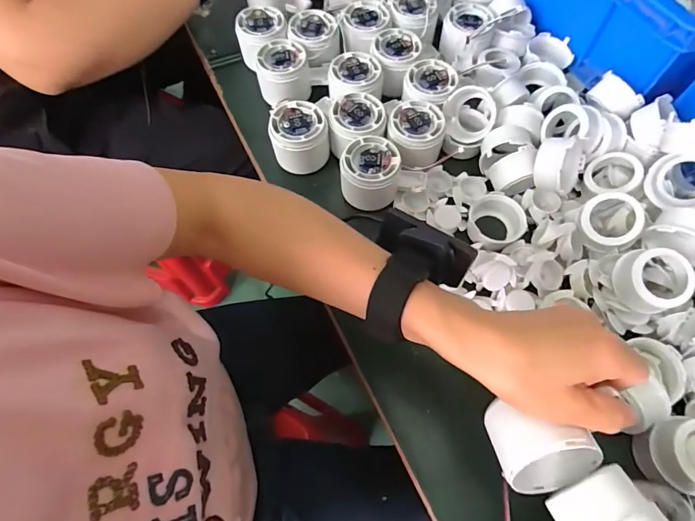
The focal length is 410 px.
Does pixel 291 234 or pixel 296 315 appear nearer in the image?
pixel 291 234

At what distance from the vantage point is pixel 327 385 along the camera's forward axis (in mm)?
1070

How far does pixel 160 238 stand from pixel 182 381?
0.295 feet

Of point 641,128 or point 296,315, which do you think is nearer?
point 641,128

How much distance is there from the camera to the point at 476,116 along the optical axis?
0.447 metres

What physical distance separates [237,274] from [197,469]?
870 mm

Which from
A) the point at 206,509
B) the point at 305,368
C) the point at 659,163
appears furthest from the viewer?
the point at 305,368

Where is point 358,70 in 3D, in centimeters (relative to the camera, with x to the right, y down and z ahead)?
(1.3, -20.3, 43.9)

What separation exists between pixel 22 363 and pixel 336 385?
933 millimetres

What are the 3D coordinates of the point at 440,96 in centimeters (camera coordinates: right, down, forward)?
(9.7, -17.1, 42.5)

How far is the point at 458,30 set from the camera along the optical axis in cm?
46.6

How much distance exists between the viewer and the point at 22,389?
179 millimetres

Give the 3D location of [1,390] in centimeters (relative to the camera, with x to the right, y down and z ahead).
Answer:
(-14.3, 5.4, 17.4)

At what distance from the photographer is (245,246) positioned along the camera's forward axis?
277mm

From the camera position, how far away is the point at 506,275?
0.369 meters

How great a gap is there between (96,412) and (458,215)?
341 millimetres

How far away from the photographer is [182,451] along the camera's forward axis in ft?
0.787

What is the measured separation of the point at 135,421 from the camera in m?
0.215

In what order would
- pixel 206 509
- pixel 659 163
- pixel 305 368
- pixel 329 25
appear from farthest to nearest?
pixel 305 368
pixel 329 25
pixel 659 163
pixel 206 509

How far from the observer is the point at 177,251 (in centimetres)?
30.1

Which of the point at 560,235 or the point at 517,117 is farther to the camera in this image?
the point at 517,117

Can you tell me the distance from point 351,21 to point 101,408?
461 millimetres

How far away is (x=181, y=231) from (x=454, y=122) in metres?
0.296
